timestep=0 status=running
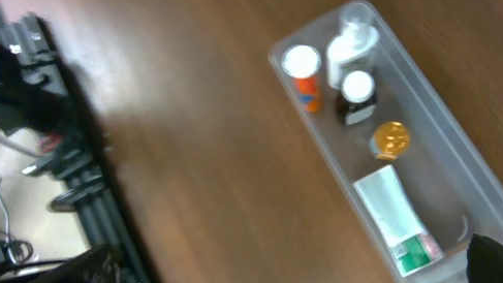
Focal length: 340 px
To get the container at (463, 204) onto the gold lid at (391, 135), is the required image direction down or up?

up

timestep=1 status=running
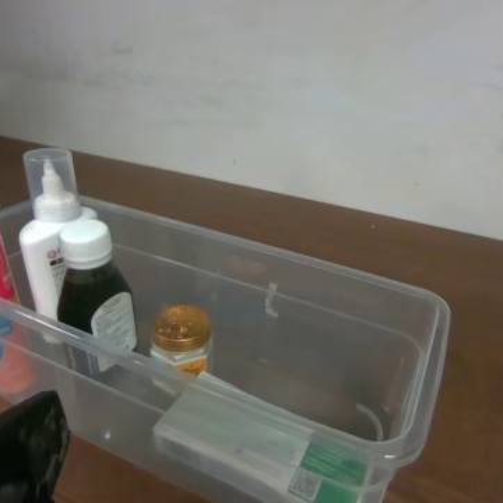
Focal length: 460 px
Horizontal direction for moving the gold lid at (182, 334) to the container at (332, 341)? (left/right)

right

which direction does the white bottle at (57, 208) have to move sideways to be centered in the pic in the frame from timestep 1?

right

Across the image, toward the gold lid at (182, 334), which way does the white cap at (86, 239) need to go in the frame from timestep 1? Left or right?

right

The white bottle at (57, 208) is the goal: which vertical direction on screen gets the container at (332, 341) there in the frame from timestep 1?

up

